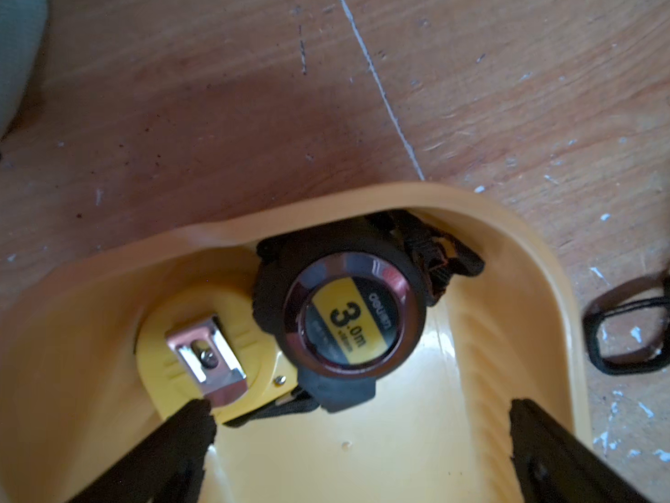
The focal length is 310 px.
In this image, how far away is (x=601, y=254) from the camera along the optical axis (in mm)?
148

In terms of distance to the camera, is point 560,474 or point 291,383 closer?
point 560,474

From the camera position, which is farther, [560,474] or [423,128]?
[423,128]

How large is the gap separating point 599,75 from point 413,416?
0.179 m

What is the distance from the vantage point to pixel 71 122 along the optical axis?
128mm

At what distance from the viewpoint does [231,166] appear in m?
0.134

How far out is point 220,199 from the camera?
0.137m

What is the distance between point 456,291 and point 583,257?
0.068 meters

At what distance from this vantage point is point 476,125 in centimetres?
13.3

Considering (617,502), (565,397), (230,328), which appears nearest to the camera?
(617,502)

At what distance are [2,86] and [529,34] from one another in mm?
201

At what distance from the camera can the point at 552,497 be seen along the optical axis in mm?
77

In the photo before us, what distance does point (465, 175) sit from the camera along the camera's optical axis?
137mm

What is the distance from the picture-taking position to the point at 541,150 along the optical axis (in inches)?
5.35

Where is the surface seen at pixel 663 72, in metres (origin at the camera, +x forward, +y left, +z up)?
(0.130, -0.152, 0.078)

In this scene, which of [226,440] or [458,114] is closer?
[458,114]

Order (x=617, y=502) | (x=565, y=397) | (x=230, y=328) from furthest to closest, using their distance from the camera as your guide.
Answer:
(x=230, y=328) → (x=565, y=397) → (x=617, y=502)

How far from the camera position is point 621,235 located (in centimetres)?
14.6

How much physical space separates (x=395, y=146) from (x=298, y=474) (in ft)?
0.541

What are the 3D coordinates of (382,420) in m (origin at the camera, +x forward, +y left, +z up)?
(0.163, -0.026, -0.083)

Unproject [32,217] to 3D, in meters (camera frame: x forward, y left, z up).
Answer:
(0.136, 0.126, 0.014)

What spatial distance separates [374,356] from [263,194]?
3.12 inches

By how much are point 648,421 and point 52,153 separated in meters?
0.328
